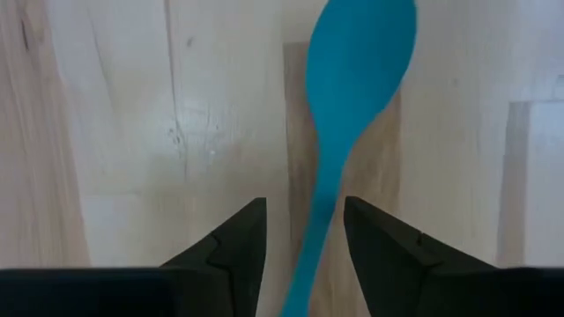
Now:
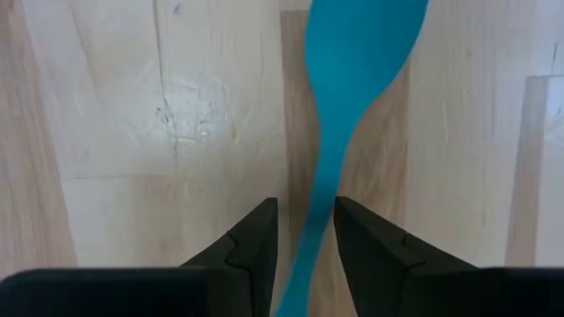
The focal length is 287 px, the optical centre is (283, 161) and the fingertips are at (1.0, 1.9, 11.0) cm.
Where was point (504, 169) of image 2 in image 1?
[491, 184]
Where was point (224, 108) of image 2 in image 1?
[230, 129]
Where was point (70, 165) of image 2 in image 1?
[89, 182]
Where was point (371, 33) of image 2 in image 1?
[365, 64]
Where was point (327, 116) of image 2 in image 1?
[325, 136]
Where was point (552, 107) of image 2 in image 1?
[535, 129]
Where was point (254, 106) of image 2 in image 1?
[258, 128]
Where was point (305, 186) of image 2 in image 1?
[306, 197]
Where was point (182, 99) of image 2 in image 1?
[193, 121]
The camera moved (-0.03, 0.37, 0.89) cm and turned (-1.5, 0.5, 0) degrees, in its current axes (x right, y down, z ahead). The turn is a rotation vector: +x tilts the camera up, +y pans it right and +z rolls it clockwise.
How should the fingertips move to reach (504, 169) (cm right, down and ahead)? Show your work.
Same point in image 1: (491, 184)
Lens distortion: small
With the camera's turn undone = (491, 184) rotated by (1.5, -0.5, 0) degrees = (487, 176)
Parallax in x = 487 - 504 = -17 px
Pixels from centre = 487 - 283 = 204 px
Depth = (focal length × move right - pixels from centre × move ahead) / parallax = (287 × (-0.03) - 204 × 0.89) / (-17) = (-8.61 - 181.56) / (-17) = -190.17 / (-17) = 11.2 cm
Right of the camera ≈ 8.8 cm
Down from the camera ≈ 0.3 cm
From the fingertips = (right, down, depth) - fingertips = (8.8, 0.3, 11.2) - (1.0, 1.9, 11.0) = (7.8, -1.6, 0.2) cm
Is that point where the fingertips would close? no
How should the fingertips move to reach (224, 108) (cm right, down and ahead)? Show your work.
Same point in image 1: (230, 129)
Lens distortion: small
With the camera's turn undone = (230, 129) rotated by (1.5, -0.5, 0) degrees = (227, 121)
Parallax in y = 121 - 108 = 13 px
Pixels from centre = 121 - 161 = -40 px
Depth = (focal length × move down - pixels from centre × move ahead) / parallax = (287 × 0.37 - (-40) × 0.89) / 13 = (106.19 - (-35.6)) / 13 = 141.79 / 13 = 10.9 cm
Right of the camera = (x - centre x) × depth / focal length = (224 - 283) × 10.9 / 287 = -2.2 cm
Down from the camera = (y - centre y) × depth / focal length = (108 - 161) × 10.9 / 287 = -2.0 cm
From the fingertips = (right, down, depth) - fingertips = (-2.2, -2.0, 10.9) - (1.0, 1.9, 11.0) = (-3.2, -3.9, -0.1) cm
Is that point where the fingertips would close? no
